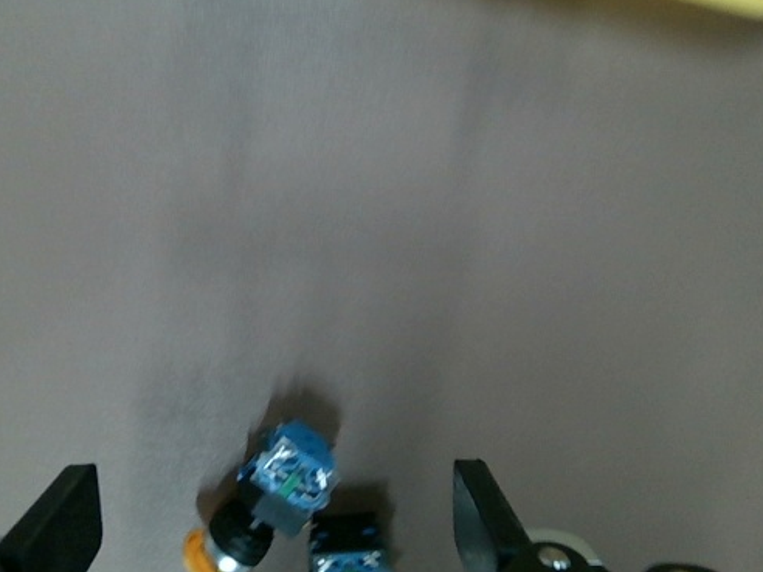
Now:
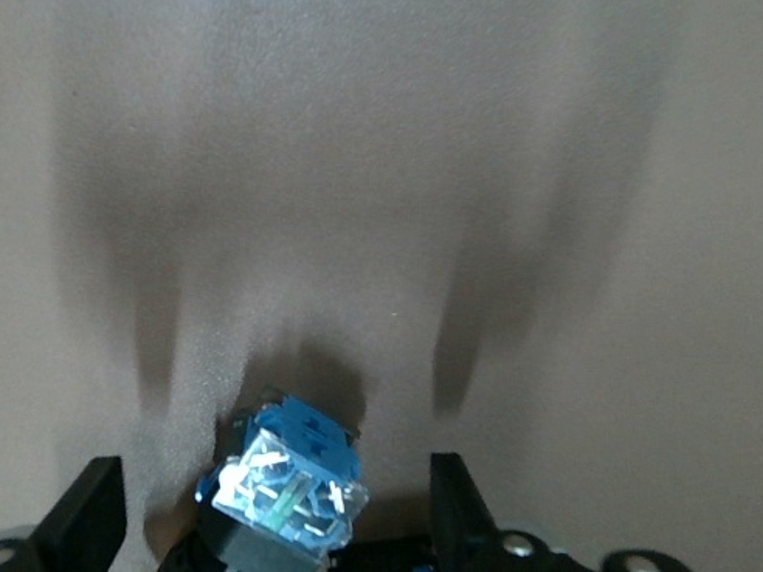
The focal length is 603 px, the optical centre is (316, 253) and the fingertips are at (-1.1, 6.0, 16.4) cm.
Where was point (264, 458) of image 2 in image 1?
[282, 454]
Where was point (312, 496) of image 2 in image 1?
[307, 478]
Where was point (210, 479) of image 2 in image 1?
[247, 466]
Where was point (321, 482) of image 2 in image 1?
[313, 470]
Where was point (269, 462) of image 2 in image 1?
[284, 456]
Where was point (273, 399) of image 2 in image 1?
[285, 421]
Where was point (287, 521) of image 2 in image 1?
[292, 492]
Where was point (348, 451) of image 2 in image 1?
[328, 455]
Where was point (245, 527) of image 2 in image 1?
[268, 495]
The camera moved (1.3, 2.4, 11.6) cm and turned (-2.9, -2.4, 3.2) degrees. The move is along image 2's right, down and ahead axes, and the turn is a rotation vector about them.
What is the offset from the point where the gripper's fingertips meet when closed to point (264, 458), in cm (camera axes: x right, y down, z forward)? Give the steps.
In image 1: (282, 454)
Lens distortion: small
Corrected for the turn = (282, 454) rotated by (2.9, 2.4, -3.2) degrees = (318, 421)
Shift in x = 318 - 264 = 54 px
Pixels from centre = 318 - 316 = 2 px
Depth = (focal length * move right - pixels from centre * move ahead) / shift = (603 * 1.3 - 2 * 11.6) / 54 = (783.9 - 23.2) / 54 = 760.7 / 54 = 14.1 cm
Right of the camera = (x - centre x) * depth / focal length = (264 - 316) * 14.1 / 603 = -1.2 cm
Down from the camera = (y - centre y) * depth / focal length = (458 - 253) * 14.1 / 603 = 4.8 cm
From the fingertips = (right, down, depth) - fingertips = (-1.2, 4.8, 14.1) - (-1.1, 6.0, 16.4) = (-0.1, -1.2, -2.3) cm
Is that point where the fingertips would close? maybe
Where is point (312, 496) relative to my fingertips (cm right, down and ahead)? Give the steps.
In image 1: (307, 478)
Lens distortion: small
Corrected for the turn = (307, 478) rotated by (2.9, 2.4, -3.2) degrees = (344, 443)
Shift in y = 443 - 496 = -53 px
Pixels from centre = 443 - 253 = 190 px
Depth = (focal length * move down - pixels from centre * move ahead) / shift = (603 * 2.4 - 190 * 11.6) / (-53) = (1447.2 - 2204) / (-53) = -756.8 / (-53) = 14.3 cm
Right of the camera = (x - centre x) * depth / focal length = (312 - 316) * 14.3 / 603 = -0.1 cm
Down from the camera = (y - centre y) * depth / focal length = (496 - 253) * 14.3 / 603 = 5.8 cm
From the fingertips = (right, down, depth) - fingertips = (-0.1, 5.8, 14.3) - (-1.1, 6.0, 16.4) = (1.0, -0.2, -2.1) cm
Is that point where the fingertips would close? yes
